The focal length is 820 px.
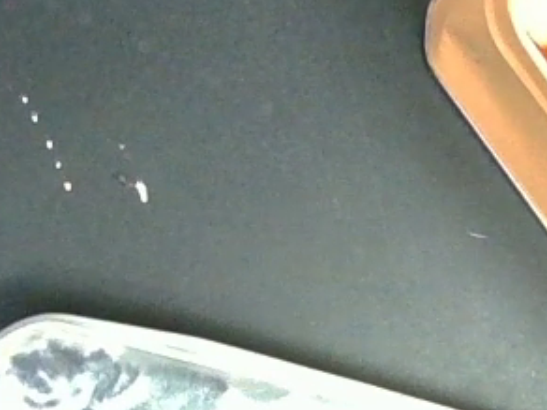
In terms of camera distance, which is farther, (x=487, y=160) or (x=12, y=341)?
(x=487, y=160)

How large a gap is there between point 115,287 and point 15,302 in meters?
0.026

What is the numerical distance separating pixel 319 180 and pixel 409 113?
0.036 meters

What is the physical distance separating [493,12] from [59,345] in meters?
0.145

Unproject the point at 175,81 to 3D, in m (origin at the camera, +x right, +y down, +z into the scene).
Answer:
(-0.028, -0.036, 0.237)

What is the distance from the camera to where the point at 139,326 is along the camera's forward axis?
0.779 feet

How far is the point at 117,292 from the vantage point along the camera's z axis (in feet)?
0.774

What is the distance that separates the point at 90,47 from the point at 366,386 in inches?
4.92

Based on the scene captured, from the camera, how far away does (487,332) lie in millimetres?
257

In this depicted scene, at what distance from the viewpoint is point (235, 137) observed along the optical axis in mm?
241

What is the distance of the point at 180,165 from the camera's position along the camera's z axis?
9.37 inches

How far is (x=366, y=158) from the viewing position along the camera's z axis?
0.814 ft

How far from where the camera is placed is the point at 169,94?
9.32 inches

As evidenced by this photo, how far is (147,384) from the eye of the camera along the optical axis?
0.763 ft

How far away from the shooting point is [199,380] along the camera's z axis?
23.5 centimetres

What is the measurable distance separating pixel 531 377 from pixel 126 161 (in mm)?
143

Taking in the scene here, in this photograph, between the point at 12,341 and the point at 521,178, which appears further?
the point at 521,178

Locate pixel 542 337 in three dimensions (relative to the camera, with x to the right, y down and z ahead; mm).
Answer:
(87, 43, 261)

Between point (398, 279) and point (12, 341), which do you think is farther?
point (398, 279)

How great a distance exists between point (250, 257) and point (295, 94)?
5.0 centimetres

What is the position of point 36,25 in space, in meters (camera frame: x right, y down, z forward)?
(-0.066, -0.051, 0.230)
